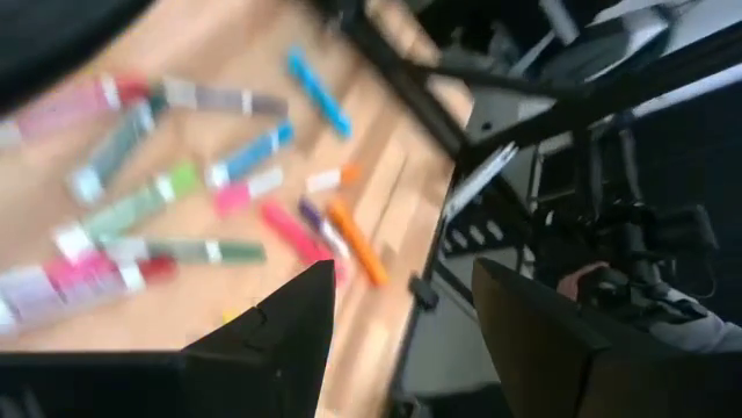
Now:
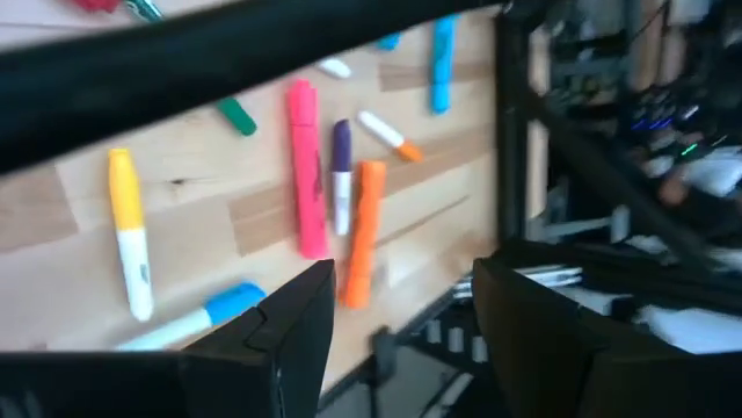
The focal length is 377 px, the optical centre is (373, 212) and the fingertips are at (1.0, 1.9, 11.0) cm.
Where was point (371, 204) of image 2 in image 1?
[350, 225]
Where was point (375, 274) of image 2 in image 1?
[383, 256]
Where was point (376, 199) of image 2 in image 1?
[350, 219]
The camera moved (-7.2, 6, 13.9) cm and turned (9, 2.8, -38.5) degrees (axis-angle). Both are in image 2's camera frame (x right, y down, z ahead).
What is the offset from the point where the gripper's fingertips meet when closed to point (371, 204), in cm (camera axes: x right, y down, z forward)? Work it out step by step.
Same point in image 1: (350, 225)
Lens distortion: small
With the camera's turn undone = (350, 225) rotated by (-9, -2.8, 38.5) degrees = (310, 257)
Shift in x = 310 - 371 = -61 px
Pixels from centre = 310 - 373 = -63 px
Depth = (focal length * move right - pixels from centre * move ahead) / shift = (377 * (-7.2) - (-63) * 13.9) / (-61) = (-2714.4 - (-875.7)) / (-61) = -1838.7 / (-61) = 30.1 cm
Right of the camera = (x - centre x) * depth / focal length = (371 - 373) * 30.1 / 377 = -0.2 cm
Down from the camera = (y - centre y) * depth / focal length = (204 - 212) * 30.1 / 377 = -0.6 cm
Offset = (right, down, depth) - fingertips = (-0.2, -0.6, 30.1) - (1.0, 1.9, 11.0) = (-1.2, -2.5, 19.1) cm
Would the fingertips close on that exact spot? no
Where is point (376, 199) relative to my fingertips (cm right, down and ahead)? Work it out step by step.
Same point in image 1: (350, 219)
Lens distortion: small
With the camera's turn undone = (350, 219) rotated by (-9, -2.8, 38.5) degrees = (314, 252)
Shift in x = 314 - 376 = -62 px
Pixels from centre = 314 - 373 = -59 px
Depth = (focal length * move right - pixels from centre * move ahead) / shift = (377 * (-7.2) - (-59) * 13.9) / (-62) = (-2714.4 - (-820.1)) / (-62) = -1894.3 / (-62) = 30.6 cm
Right of the camera = (x - centre x) * depth / focal length = (376 - 373) * 30.6 / 377 = 0.2 cm
Down from the camera = (y - centre y) * depth / focal length = (199 - 212) * 30.6 / 377 = -1.1 cm
Offset = (right, down, depth) - fingertips = (0.2, -1.1, 30.6) - (1.0, 1.9, 11.0) = (-0.8, -3.0, 19.6) cm
Would the fingertips close on that exact spot? no
